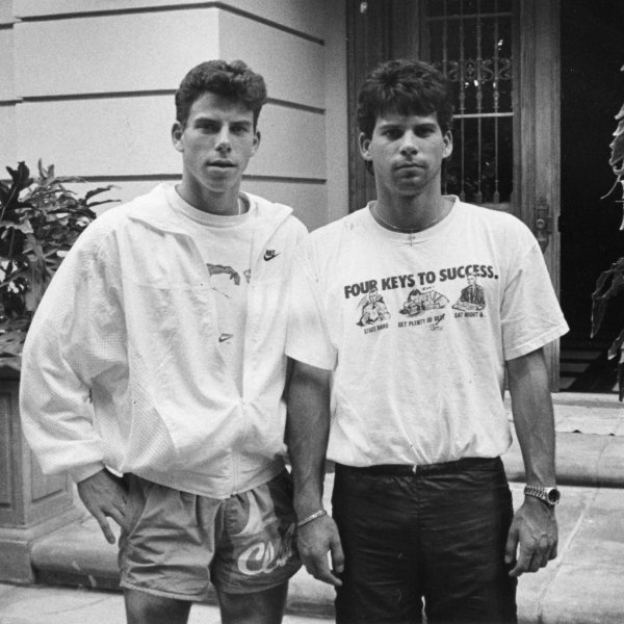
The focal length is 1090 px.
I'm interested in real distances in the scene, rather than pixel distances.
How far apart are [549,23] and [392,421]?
568 cm

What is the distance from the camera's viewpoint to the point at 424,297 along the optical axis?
2955 millimetres

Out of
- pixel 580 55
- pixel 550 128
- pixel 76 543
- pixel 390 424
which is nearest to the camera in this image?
pixel 390 424

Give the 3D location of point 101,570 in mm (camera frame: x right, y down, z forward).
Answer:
(-1044, 1281, 5422)

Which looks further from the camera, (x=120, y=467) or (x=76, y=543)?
(x=76, y=543)

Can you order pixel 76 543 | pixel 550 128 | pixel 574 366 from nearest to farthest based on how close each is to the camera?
1. pixel 76 543
2. pixel 550 128
3. pixel 574 366

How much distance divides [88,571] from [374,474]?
2.91 metres

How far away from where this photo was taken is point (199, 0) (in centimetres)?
692

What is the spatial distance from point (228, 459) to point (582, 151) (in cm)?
1281

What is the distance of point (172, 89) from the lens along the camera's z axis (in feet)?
23.2

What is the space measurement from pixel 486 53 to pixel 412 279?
5.39m

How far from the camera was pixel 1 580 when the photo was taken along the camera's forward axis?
18.5ft

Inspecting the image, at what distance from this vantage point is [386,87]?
9.83 feet

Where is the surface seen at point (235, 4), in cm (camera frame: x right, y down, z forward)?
(-50, -199, 710)

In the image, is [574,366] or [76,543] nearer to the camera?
[76,543]

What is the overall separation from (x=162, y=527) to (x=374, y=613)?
64cm

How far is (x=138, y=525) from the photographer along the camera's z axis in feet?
10.3

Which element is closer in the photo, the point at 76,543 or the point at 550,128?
the point at 76,543

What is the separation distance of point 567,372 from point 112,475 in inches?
281

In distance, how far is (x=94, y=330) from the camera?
311cm

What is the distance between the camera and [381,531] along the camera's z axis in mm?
2971

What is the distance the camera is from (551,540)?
2977mm

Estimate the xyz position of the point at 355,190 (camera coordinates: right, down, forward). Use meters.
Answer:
(0.33, -0.93, 8.37)
